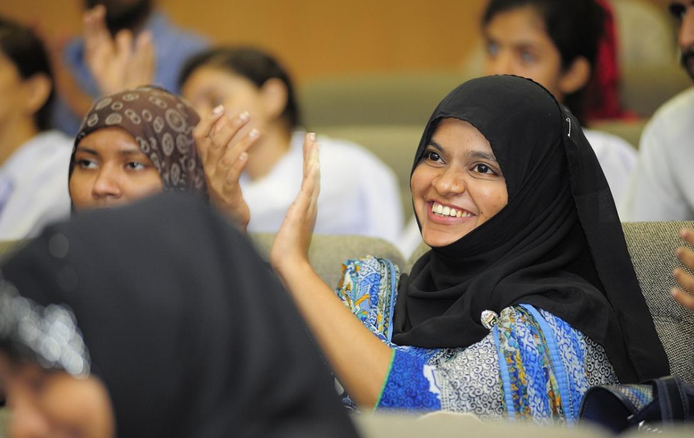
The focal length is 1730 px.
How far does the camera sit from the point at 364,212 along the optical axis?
6.24 m

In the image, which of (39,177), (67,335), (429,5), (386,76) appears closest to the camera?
(67,335)

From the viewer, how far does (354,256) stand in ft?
13.3

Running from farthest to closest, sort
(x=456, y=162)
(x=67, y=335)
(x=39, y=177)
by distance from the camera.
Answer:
(x=39, y=177), (x=456, y=162), (x=67, y=335)

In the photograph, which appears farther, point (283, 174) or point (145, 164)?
point (283, 174)

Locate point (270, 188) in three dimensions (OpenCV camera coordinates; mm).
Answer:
(-270, -109, 6105)

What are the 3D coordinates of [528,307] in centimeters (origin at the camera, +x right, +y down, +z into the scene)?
(32, 16, 305)

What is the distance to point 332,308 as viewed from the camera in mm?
3168

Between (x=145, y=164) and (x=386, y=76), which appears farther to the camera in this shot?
(x=386, y=76)

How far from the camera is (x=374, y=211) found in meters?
6.20

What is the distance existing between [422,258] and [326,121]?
4996 mm

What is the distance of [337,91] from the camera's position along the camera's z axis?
862cm

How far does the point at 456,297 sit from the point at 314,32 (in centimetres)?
785

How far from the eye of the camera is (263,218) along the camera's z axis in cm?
584

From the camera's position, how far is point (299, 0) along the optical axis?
36.2 feet

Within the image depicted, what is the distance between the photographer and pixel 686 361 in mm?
3227

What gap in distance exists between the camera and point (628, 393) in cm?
256

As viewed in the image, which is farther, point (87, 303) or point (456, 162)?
point (456, 162)

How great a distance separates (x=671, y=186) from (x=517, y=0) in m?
1.39

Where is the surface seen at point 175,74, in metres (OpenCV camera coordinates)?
(-0.84, -0.71, 8.45)

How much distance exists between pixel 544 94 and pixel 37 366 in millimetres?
1941

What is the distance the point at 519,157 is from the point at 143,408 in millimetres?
1725

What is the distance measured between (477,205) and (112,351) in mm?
1757
